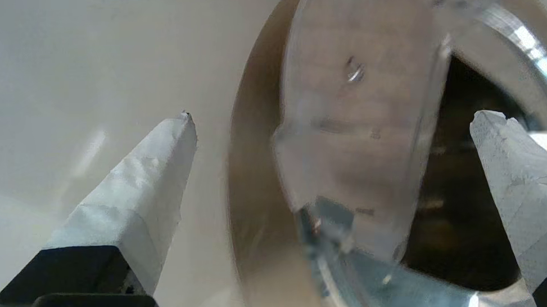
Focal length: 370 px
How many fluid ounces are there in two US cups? There are 16 US fluid ounces in two US cups.
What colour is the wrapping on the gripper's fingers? The wrapping on the fingers is white.
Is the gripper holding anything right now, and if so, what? Nothing that can be seen
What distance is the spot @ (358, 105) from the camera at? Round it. 16 cm or so.
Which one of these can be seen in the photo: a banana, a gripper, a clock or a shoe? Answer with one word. Gripper
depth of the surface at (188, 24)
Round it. It's 17 cm away.
